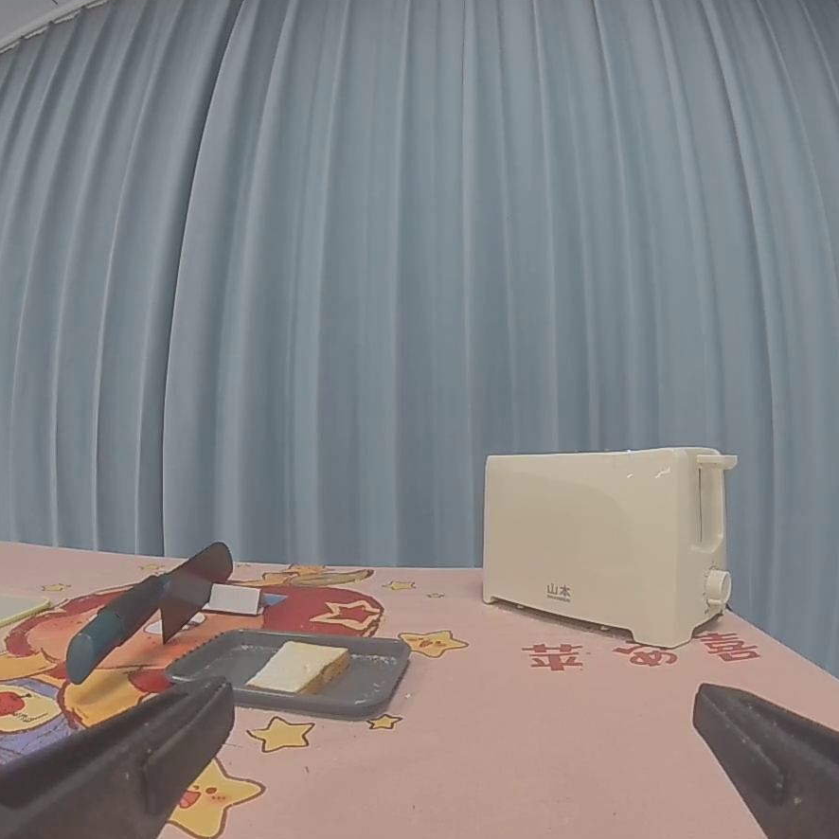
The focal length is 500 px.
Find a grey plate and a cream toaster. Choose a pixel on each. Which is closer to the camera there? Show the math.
Grey plate: pixel (364, 687), depth ≈ 30.0 cm
Cream toaster: pixel (615, 541), depth ≈ 39.8 cm
Depths: 30.0 < 39.8
Answer: grey plate
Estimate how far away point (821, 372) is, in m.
1.15
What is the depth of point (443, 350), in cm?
120.3
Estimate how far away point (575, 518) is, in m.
0.43
